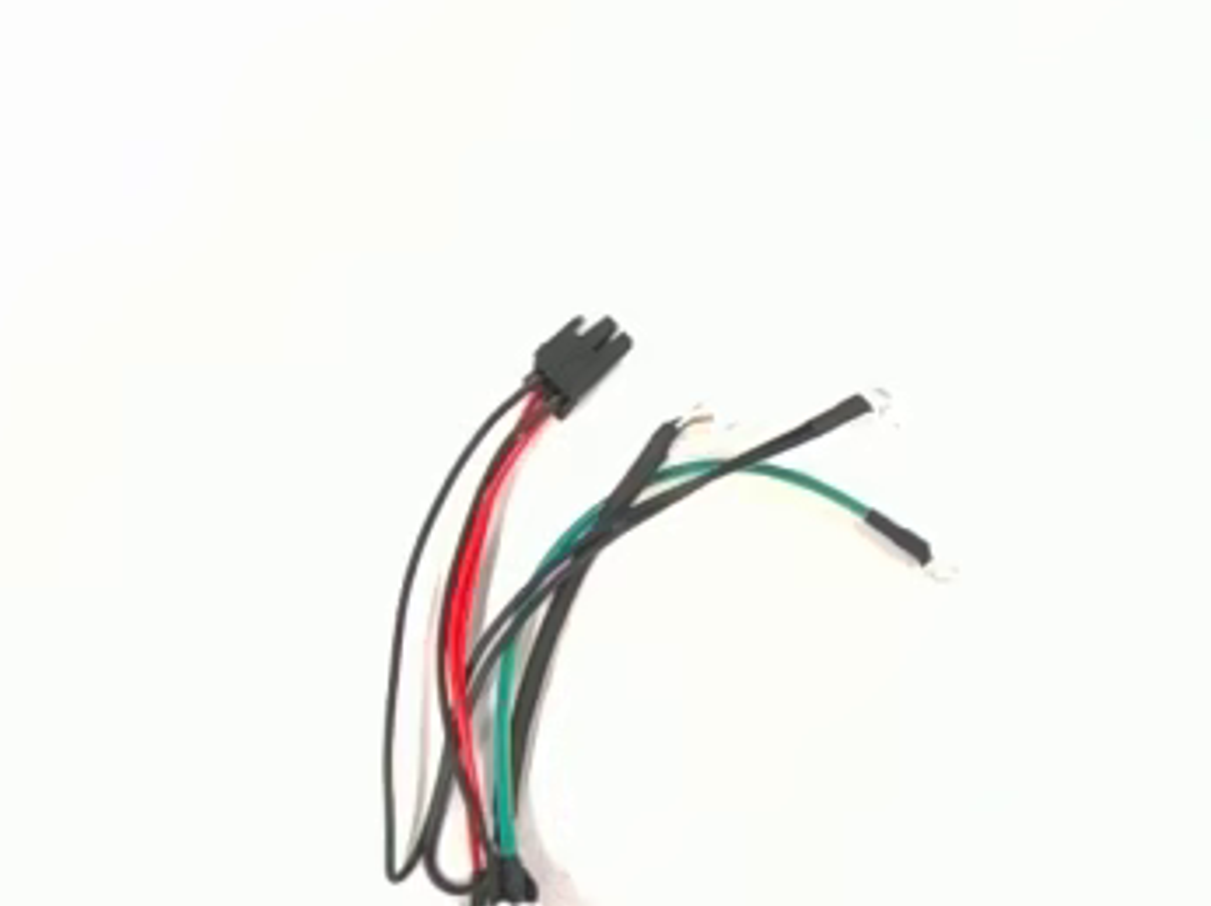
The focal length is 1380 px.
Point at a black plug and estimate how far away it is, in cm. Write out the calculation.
Position in the image: (579, 358)
Endpoints: (543, 390), (615, 318)
Apparent size = √((615 - 543)² + (390 - 318)²) = 102 px
Real size ≈ 2.6 cm
Distance from the camera = focal length · real size / apparent size = 1380 · 2.6 / 102 = 35.2 cm
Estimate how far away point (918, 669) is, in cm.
33.8
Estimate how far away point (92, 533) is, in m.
0.32
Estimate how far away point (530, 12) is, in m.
0.35
